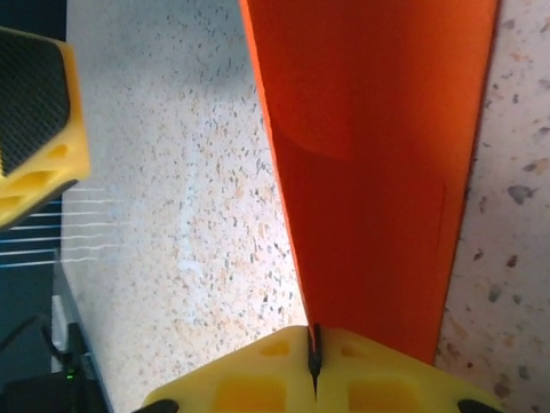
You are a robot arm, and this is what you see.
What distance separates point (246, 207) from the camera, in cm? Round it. The estimated depth of point (246, 207) from the camera is 16 cm.
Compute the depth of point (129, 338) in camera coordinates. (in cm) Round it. Relative to the camera, point (129, 338) sits at a depth of 31 cm.
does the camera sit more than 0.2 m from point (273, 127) no
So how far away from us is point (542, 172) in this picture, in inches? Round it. The distance from the camera to point (542, 172) is 3 in.
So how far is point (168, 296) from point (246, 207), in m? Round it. The estimated distance from point (246, 207) to point (168, 296) is 0.10 m.
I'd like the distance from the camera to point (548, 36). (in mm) Measured from the camera, point (548, 36) is 67 mm away.
